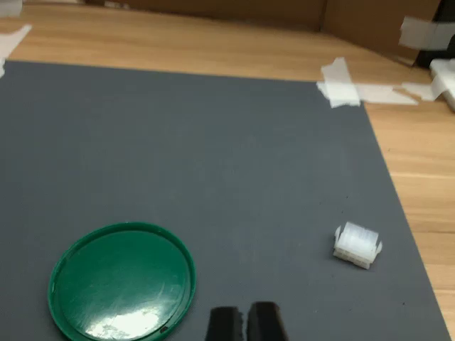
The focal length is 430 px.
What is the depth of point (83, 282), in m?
0.268
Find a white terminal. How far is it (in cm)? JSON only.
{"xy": [356, 246], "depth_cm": 29.1}
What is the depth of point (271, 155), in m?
0.373
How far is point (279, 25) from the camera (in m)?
0.558
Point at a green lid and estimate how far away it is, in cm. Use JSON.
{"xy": [122, 284], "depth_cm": 26.9}
